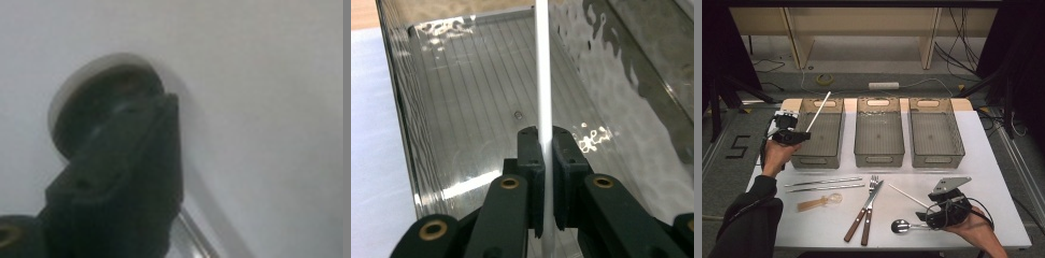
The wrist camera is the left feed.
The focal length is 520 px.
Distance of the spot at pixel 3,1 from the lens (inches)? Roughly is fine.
8 in
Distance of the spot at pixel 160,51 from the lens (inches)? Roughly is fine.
7 in
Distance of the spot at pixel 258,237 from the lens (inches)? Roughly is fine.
6 in
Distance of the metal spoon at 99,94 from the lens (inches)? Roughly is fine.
7 in
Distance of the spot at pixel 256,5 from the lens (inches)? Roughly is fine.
7 in
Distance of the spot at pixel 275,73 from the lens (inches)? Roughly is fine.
6 in
